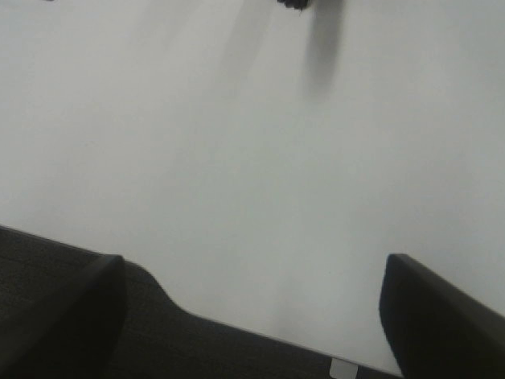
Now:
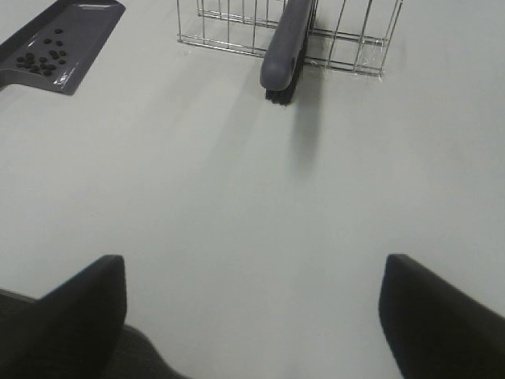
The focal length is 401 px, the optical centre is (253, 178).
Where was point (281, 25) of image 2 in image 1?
out of view
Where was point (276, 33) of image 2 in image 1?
out of view
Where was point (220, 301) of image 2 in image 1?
[225, 237]
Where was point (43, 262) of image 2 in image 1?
[38, 194]
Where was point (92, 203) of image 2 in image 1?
[86, 129]
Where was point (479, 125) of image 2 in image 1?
out of view
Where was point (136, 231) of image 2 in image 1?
[134, 161]
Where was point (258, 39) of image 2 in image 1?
out of view
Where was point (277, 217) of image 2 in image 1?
[287, 147]
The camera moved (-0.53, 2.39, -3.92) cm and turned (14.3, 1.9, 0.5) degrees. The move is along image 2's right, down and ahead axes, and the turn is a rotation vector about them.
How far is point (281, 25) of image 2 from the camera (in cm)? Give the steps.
Match in image 1: out of view, so can't triangulate
Depth by eye ≈ 39.3 cm
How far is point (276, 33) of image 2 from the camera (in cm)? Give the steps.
Match in image 1: out of view, so can't triangulate
Depth by eye ≈ 38.6 cm
